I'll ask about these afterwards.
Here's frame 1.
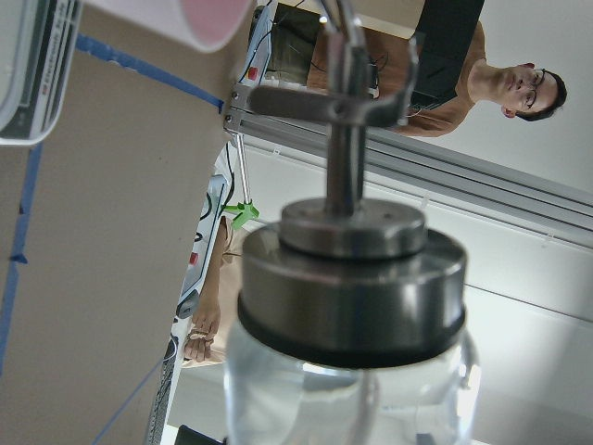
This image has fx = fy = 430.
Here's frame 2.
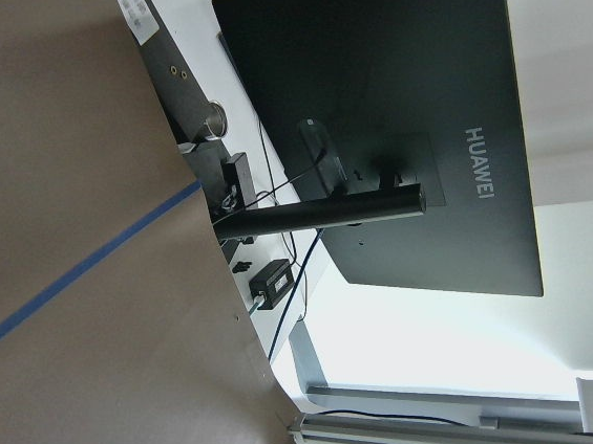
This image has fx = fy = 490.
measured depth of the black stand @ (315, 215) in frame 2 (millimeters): 616
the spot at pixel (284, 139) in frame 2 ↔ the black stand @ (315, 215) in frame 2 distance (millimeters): 124
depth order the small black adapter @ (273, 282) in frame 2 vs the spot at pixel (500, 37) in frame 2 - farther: small black adapter @ (273, 282) in frame 2
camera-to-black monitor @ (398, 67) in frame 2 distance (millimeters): 536
